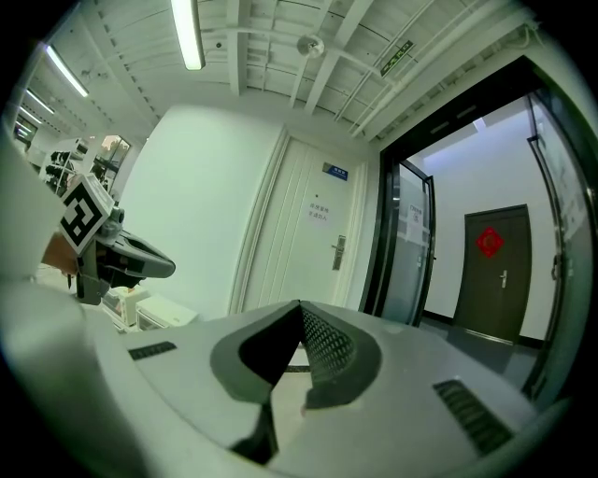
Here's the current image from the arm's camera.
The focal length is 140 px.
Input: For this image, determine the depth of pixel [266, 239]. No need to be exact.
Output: 118 centimeters
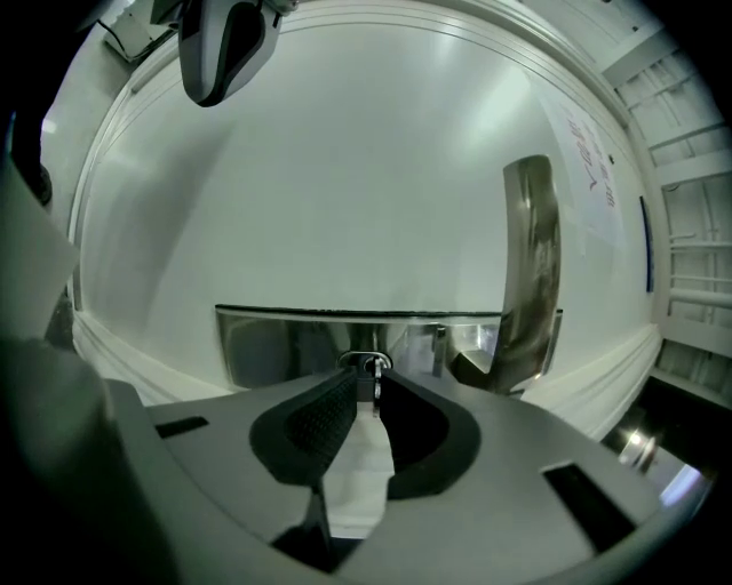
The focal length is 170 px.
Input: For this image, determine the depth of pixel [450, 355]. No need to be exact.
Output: 11 centimeters
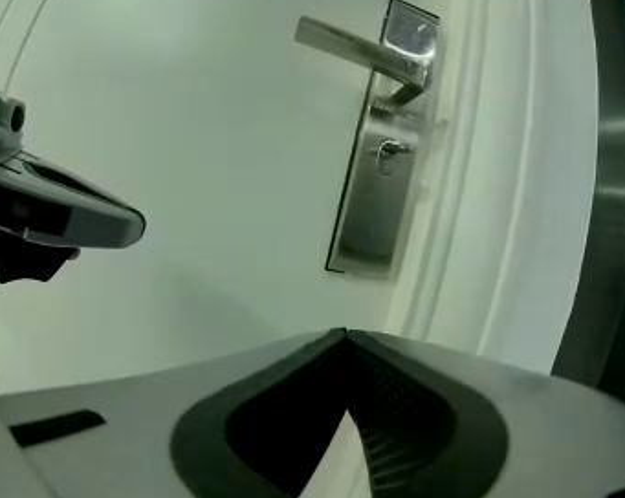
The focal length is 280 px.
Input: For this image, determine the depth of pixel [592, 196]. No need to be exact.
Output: 30 centimeters
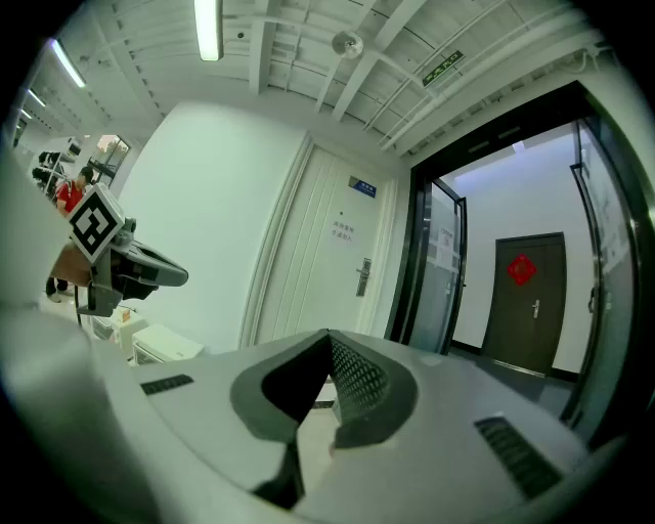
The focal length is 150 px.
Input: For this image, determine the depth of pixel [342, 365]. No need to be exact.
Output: 9 centimeters
